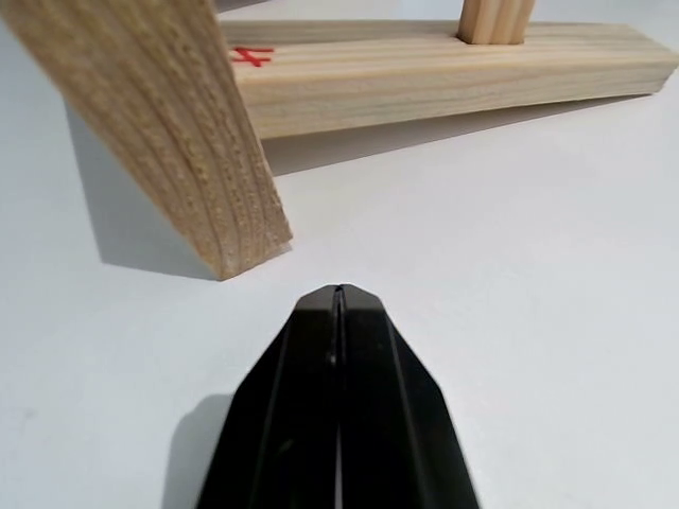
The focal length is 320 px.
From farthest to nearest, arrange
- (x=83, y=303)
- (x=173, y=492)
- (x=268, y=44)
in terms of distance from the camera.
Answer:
1. (x=268, y=44)
2. (x=83, y=303)
3. (x=173, y=492)

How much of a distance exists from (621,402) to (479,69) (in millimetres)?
148

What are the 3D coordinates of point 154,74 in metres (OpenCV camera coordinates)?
(-0.044, -0.048, 0.077)

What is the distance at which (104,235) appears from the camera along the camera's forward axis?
0.434 ft

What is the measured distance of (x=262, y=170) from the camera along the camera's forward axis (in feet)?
0.342

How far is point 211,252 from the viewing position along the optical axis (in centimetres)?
11.4

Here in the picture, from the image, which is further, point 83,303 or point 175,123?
point 83,303

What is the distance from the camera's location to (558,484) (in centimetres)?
8.8

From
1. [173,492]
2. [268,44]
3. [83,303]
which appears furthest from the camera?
[268,44]

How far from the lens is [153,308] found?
0.116m

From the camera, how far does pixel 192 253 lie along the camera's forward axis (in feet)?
0.429

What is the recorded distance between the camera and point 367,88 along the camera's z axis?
0.136 metres

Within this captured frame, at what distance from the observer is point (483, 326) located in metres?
0.117

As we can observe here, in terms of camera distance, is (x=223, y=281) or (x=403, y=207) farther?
(x=403, y=207)

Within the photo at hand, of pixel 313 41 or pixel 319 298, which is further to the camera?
pixel 313 41

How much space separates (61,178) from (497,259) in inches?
7.88

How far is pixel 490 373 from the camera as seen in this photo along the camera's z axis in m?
0.107

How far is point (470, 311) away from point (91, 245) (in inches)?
5.94

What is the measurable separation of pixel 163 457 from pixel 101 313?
57 mm

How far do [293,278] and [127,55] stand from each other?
0.263 feet

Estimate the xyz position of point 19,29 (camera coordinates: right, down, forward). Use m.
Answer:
(-0.064, -0.049, 0.061)

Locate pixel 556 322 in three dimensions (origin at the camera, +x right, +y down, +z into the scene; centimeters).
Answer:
(8.0, 1.8, 11.9)

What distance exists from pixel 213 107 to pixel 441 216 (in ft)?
0.343
